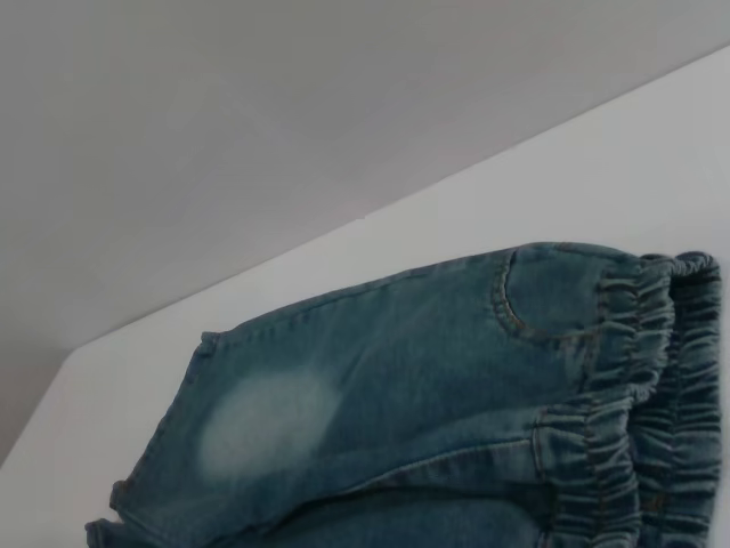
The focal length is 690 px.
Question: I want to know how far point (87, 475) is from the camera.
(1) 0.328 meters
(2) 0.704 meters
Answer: 2

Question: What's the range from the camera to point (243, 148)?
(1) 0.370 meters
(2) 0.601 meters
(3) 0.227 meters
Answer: 2

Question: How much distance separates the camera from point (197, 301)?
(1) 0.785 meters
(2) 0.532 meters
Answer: 1

